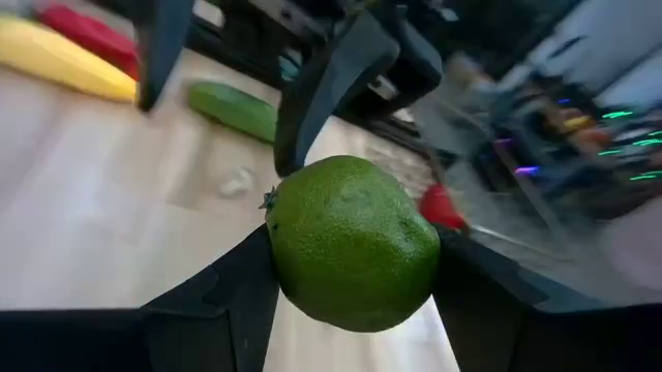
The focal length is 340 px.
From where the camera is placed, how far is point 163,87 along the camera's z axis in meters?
0.10

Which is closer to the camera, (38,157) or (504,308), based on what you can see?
(504,308)

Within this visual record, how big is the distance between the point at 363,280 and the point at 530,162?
3.75 meters

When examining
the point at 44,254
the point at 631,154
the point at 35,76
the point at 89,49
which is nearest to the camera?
the point at 44,254

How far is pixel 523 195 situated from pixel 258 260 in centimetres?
368.8

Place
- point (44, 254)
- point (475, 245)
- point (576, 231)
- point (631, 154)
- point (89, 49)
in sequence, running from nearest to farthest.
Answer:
point (475, 245) → point (44, 254) → point (89, 49) → point (631, 154) → point (576, 231)

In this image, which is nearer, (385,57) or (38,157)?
(385,57)

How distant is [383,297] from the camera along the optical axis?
84 millimetres

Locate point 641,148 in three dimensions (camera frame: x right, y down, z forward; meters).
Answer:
(2.775, -0.310, 2.961)

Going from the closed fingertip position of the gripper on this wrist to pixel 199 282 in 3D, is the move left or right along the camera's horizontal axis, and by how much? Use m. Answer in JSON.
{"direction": "left", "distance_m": 0.037}

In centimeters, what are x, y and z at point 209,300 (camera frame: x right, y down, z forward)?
(-2.2, 2.1, 6.0)

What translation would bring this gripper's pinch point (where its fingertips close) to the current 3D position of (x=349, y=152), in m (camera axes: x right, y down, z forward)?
(0.020, -0.068, 0.427)

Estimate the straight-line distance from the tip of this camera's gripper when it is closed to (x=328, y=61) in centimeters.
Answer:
7.7

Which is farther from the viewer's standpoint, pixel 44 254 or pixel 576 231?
pixel 576 231

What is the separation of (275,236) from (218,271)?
0.02 metres

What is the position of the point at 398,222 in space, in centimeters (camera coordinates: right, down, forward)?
(1.7, 1.0, 8.5)

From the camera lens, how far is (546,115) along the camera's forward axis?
334.2cm

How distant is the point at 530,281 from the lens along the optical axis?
6.7 centimetres

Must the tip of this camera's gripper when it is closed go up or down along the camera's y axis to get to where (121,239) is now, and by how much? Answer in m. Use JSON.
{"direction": "down", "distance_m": 0.025}

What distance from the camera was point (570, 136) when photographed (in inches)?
124.47

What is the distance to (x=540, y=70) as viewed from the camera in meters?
4.17

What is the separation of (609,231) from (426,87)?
506.2cm

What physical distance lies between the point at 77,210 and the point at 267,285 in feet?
0.81

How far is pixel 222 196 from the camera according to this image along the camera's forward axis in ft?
1.11

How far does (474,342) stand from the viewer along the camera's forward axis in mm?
77

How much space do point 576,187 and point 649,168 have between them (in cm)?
54.9

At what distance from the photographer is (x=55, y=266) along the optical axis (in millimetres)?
224
